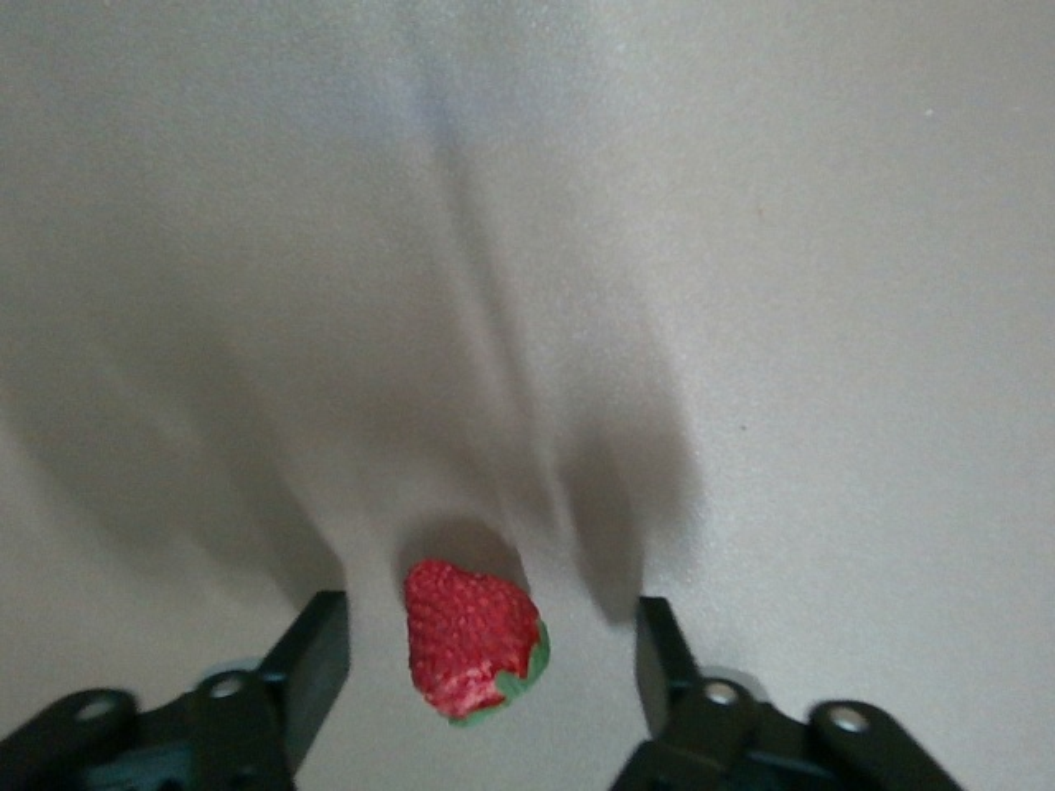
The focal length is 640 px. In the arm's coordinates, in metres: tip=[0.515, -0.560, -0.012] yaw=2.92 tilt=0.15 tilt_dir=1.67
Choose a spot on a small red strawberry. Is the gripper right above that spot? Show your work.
Small red strawberry: at (473, 627)
Spot straight below the gripper: (492, 644)
Offset right in the picture ≈ -0.003 m
Offset up in the picture ≈ 0.022 m
Picture right, in the arm's axes = (cos(yaw), sin(yaw)) = (cos(2.92), sin(2.92)) = (-0.976, 0.220)
Picture up, in the arm's axes = (-sin(yaw), cos(yaw)) = (-0.220, -0.976)
Move = offset right × picture right + offset up × picture up = -0.003 × (-0.976, 0.220) + 0.022 × (-0.220, -0.976) = (-0.002, -0.022) m
Target = tip + move = (0.515, -0.560) + (-0.002, -0.022) = (0.513, -0.582) m
Distance to move = √((-0.002)² + (-0.022)²) = 0.022 m
Lined up (within 0.02 m)? 0.022 ≥ 0.02, so no
